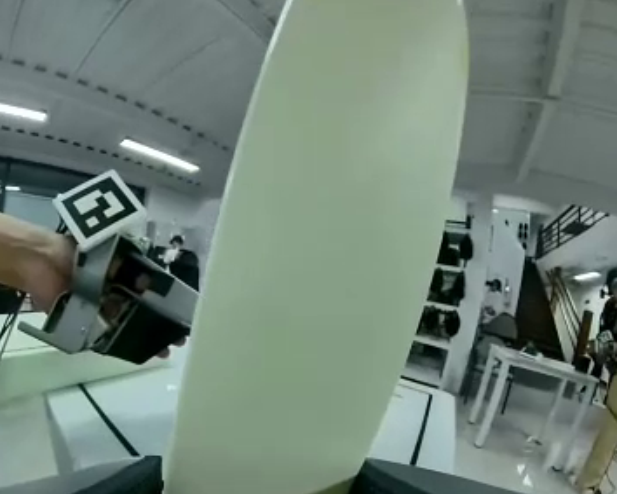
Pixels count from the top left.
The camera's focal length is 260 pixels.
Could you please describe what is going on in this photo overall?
A smooth, pale object fills the middle of the view, held close to the camera inside a large indoor room. On the left, a hand is next to a handheld device that carries a black-and-white square marker. White tables, shelves, a staircase and a few people can be seen in the background.
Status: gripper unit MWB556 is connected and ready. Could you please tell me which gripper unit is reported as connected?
The connected gripper unit is MWB556.
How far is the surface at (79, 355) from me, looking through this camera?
25.0 cm.
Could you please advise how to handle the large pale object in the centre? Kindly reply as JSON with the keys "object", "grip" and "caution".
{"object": "large pale smooth object", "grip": "hold it gently but firmly by its opposite edges", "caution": "move it slowly, as it blocks much of the camera's view"}
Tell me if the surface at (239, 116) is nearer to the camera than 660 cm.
Yes.
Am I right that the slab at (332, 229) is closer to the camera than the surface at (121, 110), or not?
Yes.
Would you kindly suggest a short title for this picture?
Pale object up close in a workshop
